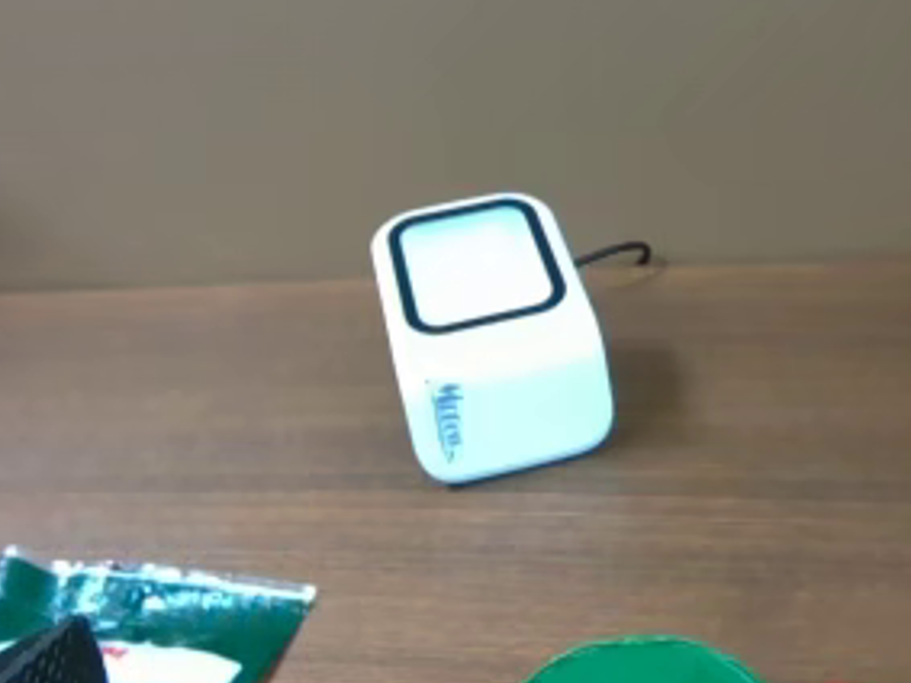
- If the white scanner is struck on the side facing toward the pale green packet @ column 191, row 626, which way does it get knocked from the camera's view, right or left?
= right
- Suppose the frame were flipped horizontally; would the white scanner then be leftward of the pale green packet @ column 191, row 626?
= yes
